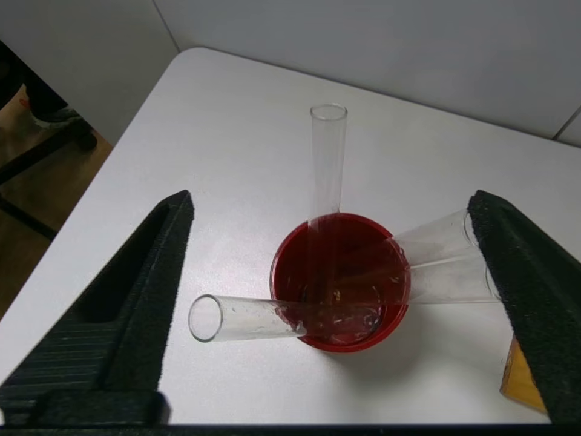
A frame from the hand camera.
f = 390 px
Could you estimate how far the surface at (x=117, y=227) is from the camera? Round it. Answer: 37 centimetres
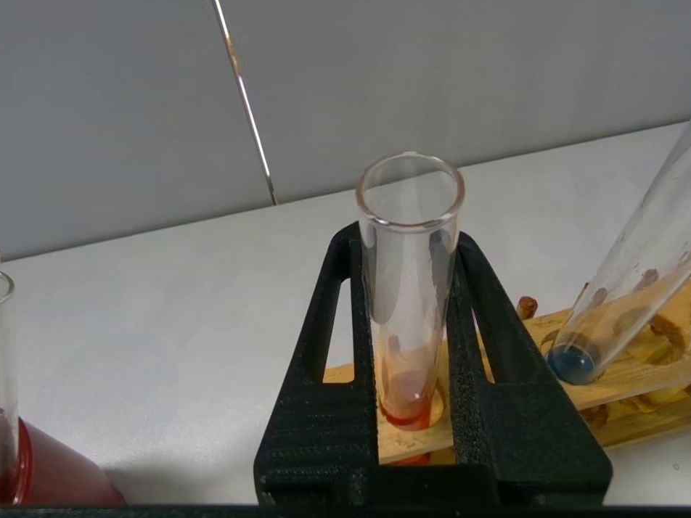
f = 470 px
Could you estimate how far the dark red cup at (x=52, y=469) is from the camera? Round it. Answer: 17 centimetres
